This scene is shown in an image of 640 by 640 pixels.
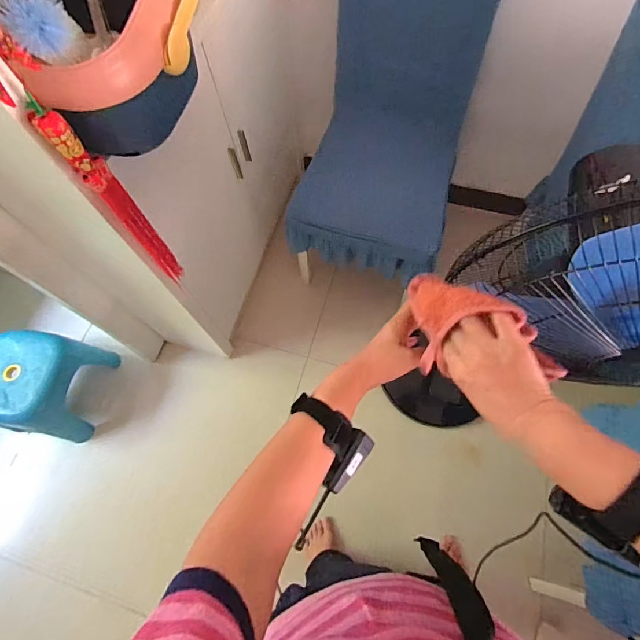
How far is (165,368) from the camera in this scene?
4.832 ft

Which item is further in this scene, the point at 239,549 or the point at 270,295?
the point at 270,295

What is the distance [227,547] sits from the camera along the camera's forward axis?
32.9cm

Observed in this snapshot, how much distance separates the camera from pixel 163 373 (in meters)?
1.476

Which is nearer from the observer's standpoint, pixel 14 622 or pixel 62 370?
pixel 62 370

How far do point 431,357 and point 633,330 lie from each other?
22.9cm

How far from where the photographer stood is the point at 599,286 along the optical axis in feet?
1.290

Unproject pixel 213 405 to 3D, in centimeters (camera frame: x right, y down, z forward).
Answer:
(-38.6, 30.1, 154.6)

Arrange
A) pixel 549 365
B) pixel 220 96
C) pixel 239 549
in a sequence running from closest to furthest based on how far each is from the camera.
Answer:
pixel 239 549
pixel 549 365
pixel 220 96

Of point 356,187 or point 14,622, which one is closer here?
point 356,187

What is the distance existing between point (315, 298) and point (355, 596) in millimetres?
1115

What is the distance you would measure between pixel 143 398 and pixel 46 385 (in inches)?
12.97

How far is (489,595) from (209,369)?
1085mm

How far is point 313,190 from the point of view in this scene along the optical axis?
47.11 inches

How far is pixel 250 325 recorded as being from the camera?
1.484 metres

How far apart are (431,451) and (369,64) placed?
1162 millimetres

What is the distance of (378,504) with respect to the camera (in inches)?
52.55

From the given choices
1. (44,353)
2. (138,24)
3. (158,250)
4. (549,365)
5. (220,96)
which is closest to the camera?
(549,365)

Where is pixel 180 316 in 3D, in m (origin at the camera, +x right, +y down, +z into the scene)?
(-0.441, -0.019, 1.315)

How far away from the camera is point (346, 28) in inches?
39.95

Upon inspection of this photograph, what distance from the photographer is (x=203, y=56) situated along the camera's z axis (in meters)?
0.786

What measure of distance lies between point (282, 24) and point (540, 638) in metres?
1.760

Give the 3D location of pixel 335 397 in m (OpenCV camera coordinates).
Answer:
(0.017, 0.078, 0.438)
